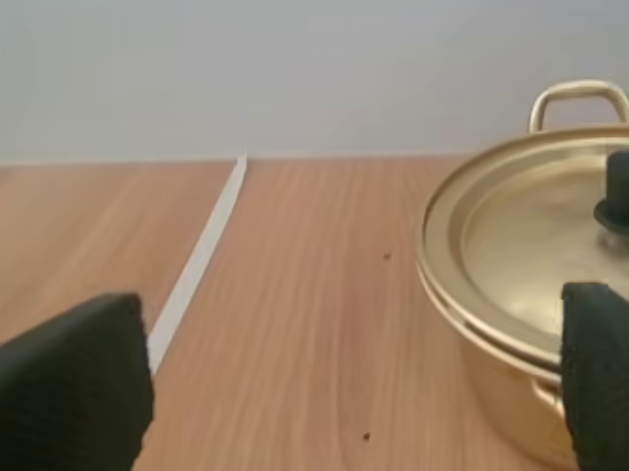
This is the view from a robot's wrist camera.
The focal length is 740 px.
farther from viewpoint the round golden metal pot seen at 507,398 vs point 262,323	point 262,323
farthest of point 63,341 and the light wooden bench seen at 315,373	light wooden bench seen at 315,373
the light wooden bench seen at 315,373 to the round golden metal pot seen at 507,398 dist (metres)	0.102
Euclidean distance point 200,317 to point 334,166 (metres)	0.160
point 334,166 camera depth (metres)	0.498
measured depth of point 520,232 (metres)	0.287
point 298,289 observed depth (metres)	0.392
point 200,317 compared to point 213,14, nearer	point 200,317
